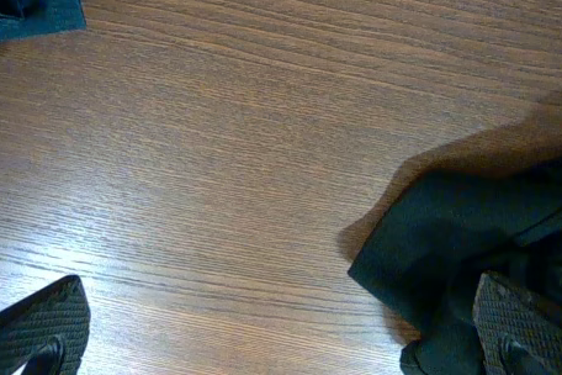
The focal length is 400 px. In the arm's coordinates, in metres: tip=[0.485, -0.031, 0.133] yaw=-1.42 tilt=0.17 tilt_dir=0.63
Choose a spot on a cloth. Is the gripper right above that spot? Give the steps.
Cloth: at (561, 227)
Spot straight below the gripper: (302, 139)
Gap right in the image ~ 0.130 m
Gap up in the image ~ -0.031 m
Image right, in the arm's axes = (cos(yaw), sin(yaw)) = (cos(-1.42), sin(-1.42)) = (0.150, -0.989)
Image up, in the arm's axes = (-sin(yaw), cos(yaw)) = (0.989, 0.150)
Move = gap right * image right + gap up * image up = 0.130 * (0.150, -0.989) + (-0.031) * (0.989, 0.150) = (-0.011, -0.133) m
Goal = tip + move = (0.485, -0.031) + (-0.011, -0.133) = (0.474, -0.164) m
Length of the move = sqrt((-0.011)**2 + (-0.133)**2) = 0.133 m
Lined up (within 0.02 m)? 0.133 >= 0.02, so no
